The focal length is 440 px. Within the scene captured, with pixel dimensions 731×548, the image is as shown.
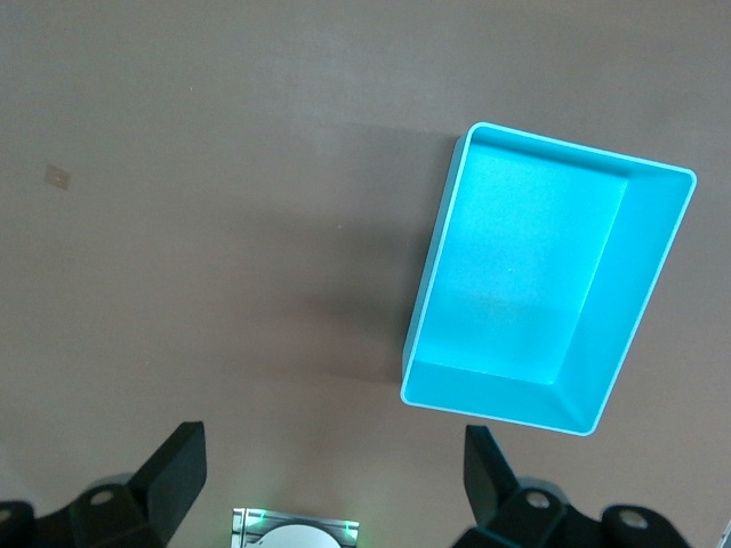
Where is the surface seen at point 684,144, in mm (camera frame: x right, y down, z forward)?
(384, -159, 531)

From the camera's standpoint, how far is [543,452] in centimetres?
64.8

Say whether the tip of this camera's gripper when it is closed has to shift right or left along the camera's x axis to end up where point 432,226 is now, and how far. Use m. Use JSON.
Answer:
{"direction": "right", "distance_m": 0.091}

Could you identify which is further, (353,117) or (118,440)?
(118,440)

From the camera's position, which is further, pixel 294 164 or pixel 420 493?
pixel 420 493

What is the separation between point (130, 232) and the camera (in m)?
0.559

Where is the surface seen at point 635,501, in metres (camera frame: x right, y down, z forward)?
(0.411, 0.348, 0.672)

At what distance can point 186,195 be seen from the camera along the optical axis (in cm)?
54.7

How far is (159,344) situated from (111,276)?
0.356 ft

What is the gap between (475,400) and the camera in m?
0.534

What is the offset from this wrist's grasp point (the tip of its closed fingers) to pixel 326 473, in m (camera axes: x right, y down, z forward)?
(-0.052, 0.235, 0.494)

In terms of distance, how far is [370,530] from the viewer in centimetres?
68.7

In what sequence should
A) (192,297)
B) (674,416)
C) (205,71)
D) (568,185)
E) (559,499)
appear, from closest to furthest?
(559,499) → (205,71) → (568,185) → (192,297) → (674,416)

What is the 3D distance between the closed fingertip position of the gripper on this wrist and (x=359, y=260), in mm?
413

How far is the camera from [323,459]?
651mm

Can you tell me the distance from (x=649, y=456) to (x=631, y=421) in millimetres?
70

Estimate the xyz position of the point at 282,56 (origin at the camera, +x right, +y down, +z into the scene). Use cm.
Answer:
(-9.8, -25.2, 50.4)

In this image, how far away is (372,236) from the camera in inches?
22.08

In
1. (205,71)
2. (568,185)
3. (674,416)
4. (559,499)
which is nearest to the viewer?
(559,499)

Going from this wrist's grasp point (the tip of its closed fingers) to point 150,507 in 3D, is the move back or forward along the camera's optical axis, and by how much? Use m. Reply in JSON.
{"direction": "back", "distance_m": 0.050}

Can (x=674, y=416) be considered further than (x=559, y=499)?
Yes

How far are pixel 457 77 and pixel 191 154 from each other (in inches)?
12.98

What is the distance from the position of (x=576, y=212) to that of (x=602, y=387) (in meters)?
0.215

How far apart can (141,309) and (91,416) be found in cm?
18.9

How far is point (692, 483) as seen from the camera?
0.664m

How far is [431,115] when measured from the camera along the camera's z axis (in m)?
0.522

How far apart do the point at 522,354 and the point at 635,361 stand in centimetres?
16.1
